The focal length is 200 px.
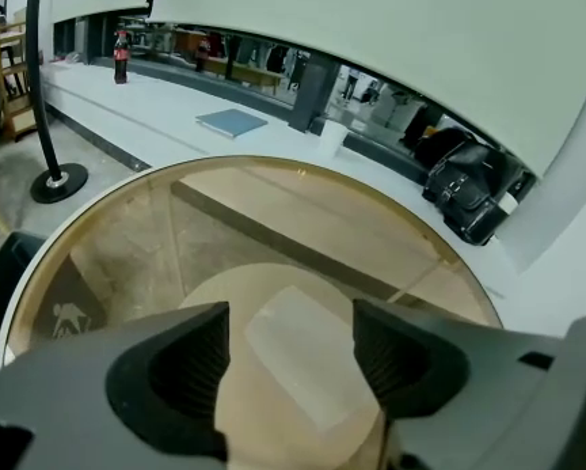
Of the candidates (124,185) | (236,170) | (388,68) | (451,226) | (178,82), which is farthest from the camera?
(178,82)

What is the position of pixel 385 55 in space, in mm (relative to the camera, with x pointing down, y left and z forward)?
(-503, -269, 416)

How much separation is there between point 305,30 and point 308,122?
313 mm

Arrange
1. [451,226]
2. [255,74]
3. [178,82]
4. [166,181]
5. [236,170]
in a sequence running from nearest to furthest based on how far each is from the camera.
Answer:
1. [166,181]
2. [236,170]
3. [451,226]
4. [178,82]
5. [255,74]

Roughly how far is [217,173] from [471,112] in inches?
28.53

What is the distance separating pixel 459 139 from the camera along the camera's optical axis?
2.245ft

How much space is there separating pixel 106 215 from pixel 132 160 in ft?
2.869

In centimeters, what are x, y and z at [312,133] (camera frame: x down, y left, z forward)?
(-39.0, -7.6, 72.5)

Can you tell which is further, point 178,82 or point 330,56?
point 178,82

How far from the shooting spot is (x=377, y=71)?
1.492 ft

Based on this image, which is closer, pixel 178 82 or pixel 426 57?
pixel 426 57

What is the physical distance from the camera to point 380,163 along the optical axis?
2.394 feet

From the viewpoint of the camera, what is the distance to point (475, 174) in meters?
0.490

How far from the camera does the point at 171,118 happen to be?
573 mm

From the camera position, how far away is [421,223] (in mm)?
374

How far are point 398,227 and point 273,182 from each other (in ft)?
0.875

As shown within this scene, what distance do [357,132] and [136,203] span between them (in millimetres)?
787

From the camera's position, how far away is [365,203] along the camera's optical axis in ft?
1.333

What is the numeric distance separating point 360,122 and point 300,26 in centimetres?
54.0

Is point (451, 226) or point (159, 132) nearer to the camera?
point (451, 226)

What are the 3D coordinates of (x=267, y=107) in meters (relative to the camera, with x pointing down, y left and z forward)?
(-0.516, 0.105, 0.733)

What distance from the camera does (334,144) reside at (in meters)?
0.583

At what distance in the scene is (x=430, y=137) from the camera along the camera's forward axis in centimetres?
75.9
